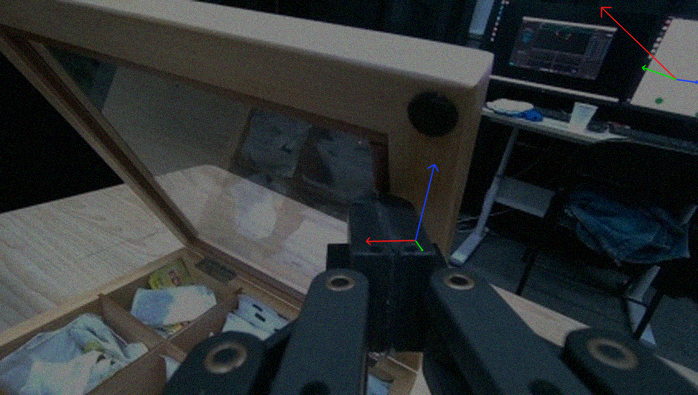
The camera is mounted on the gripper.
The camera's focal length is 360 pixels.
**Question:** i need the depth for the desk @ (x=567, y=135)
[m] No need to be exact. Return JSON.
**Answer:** {"answer_m": 1.2}

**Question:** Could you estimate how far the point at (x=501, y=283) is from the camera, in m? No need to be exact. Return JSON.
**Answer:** {"answer_m": 1.7}

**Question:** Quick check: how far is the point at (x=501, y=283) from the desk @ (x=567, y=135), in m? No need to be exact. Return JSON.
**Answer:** {"answer_m": 0.8}

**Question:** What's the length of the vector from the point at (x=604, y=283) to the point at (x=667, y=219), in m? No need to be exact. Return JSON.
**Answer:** {"answer_m": 0.7}

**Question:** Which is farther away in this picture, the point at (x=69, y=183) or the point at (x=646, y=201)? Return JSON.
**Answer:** {"answer": "point at (x=646, y=201)"}

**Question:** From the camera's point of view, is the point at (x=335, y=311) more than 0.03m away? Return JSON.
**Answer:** {"answer": true}

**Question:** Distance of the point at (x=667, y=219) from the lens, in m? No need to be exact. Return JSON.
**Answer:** {"answer_m": 1.2}

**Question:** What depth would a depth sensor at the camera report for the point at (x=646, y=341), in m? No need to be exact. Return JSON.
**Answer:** {"answer_m": 1.5}

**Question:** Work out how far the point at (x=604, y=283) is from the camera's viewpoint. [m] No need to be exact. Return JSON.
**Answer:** {"answer_m": 1.8}

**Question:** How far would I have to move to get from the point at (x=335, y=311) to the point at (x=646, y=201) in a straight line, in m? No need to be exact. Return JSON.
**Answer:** {"answer_m": 1.6}

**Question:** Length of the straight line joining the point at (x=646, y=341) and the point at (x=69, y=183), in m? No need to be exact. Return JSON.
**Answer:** {"answer_m": 2.2}

